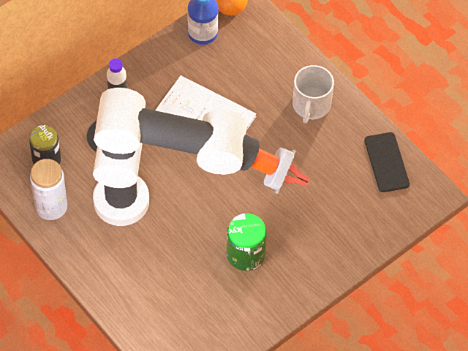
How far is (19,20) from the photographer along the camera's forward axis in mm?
4069

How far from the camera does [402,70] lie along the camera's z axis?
16.425 ft

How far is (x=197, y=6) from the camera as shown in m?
4.05

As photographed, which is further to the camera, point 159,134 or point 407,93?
point 407,93

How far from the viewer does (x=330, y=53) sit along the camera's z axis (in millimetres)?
5032

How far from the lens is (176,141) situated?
362.8 cm

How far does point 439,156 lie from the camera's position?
486.5cm

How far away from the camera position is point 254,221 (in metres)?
3.77

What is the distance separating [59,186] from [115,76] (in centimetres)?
32.1

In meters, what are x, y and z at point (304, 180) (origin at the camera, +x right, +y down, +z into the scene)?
(0.149, 0.010, 3.760)

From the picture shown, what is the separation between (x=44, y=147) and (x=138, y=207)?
0.24 m

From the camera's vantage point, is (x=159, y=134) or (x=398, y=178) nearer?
(x=159, y=134)

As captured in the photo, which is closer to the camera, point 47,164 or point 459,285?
point 47,164

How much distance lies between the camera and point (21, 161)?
156.31 inches

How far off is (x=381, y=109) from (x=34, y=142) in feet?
4.47

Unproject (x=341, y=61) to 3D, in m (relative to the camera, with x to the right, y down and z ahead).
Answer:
(0.302, -0.322, 5.019)

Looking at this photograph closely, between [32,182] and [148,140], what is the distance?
12.40 inches

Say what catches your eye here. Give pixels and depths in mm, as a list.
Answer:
- jar (48, 189): 3780 mm
- phone (387, 161): 3978 mm
